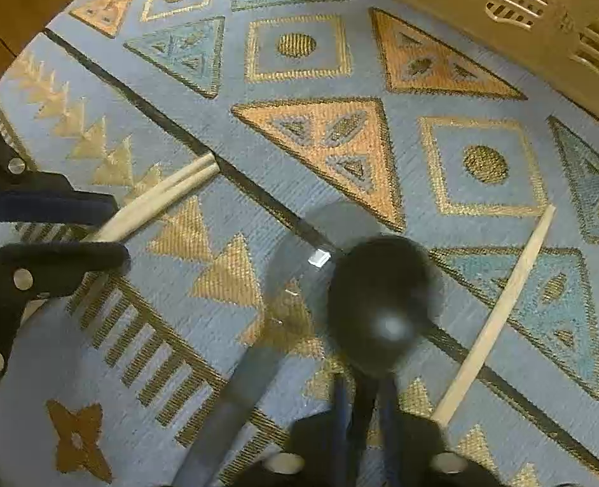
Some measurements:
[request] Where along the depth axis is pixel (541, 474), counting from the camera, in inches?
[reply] 4
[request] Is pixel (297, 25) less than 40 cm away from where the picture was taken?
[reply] yes
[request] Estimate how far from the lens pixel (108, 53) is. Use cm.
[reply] 19
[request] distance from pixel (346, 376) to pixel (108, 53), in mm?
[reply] 218
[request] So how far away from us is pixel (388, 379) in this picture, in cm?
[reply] 11
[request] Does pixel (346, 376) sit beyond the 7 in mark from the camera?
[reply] no
